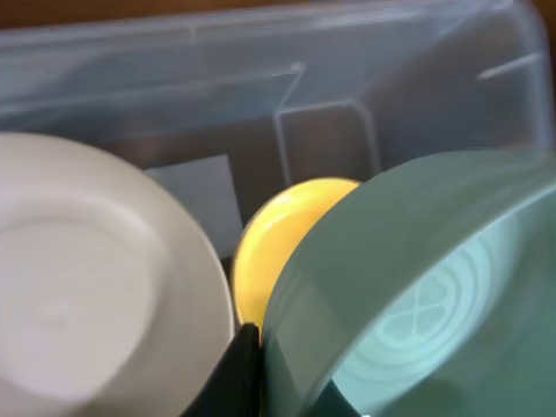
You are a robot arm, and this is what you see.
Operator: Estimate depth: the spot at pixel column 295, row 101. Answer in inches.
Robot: 10.2
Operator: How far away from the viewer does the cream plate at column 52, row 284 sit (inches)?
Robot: 8.8
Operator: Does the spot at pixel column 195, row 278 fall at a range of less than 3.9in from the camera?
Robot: No.
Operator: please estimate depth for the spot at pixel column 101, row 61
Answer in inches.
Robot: 5.5
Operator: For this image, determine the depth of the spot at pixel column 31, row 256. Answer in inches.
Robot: 8.7
